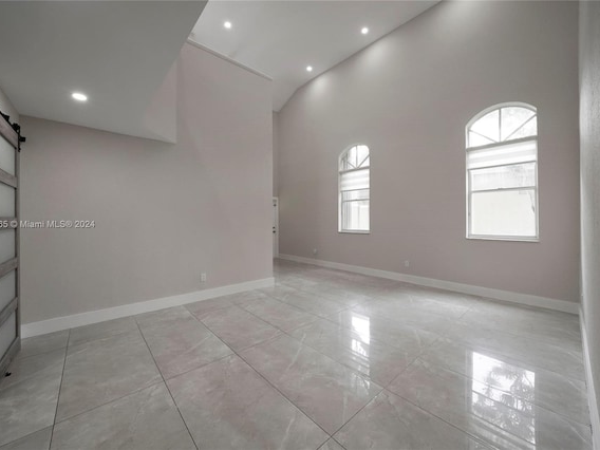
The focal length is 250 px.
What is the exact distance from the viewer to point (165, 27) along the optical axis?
1647mm

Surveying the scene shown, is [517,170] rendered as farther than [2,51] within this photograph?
Yes

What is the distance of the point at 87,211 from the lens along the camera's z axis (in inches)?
124

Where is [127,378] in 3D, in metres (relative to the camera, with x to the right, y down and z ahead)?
(-1.44, 1.28, 2.04)

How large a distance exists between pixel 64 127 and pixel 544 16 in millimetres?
6811

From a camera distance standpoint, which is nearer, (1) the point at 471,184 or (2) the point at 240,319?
(2) the point at 240,319

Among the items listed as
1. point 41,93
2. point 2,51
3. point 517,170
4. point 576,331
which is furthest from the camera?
point 517,170

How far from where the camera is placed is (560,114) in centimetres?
361

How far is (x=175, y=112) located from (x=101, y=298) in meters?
2.71

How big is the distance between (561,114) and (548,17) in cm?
146

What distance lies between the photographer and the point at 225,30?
587 cm

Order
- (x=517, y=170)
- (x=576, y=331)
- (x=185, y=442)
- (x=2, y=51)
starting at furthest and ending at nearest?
(x=517, y=170) → (x=576, y=331) → (x=2, y=51) → (x=185, y=442)

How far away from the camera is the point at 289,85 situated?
25.6 ft

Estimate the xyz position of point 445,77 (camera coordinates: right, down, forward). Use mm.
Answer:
(2778, -2825, 4768)

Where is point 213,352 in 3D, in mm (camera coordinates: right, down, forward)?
(-856, 1261, 2445)

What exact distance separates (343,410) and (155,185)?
362 cm

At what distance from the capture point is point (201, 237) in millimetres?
4059

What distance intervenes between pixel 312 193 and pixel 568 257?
546 centimetres

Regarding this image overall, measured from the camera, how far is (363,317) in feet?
10.9

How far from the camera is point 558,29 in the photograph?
3595 millimetres

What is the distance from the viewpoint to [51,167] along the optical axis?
2953 millimetres

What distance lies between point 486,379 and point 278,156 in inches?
318

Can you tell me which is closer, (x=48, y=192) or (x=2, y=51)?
(x=2, y=51)
